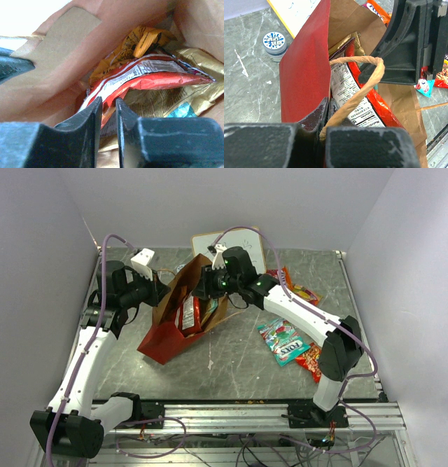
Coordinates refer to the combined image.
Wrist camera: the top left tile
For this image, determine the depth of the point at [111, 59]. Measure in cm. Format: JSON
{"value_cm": 32.8}
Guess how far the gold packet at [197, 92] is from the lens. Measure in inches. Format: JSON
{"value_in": 6.4}
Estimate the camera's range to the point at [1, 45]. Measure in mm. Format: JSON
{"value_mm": 125}
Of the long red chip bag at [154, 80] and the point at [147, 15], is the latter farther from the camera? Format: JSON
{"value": true}
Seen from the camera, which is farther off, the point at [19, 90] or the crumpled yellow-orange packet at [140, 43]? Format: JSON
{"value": "crumpled yellow-orange packet at [140, 43]"}
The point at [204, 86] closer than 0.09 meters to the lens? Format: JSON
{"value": false}
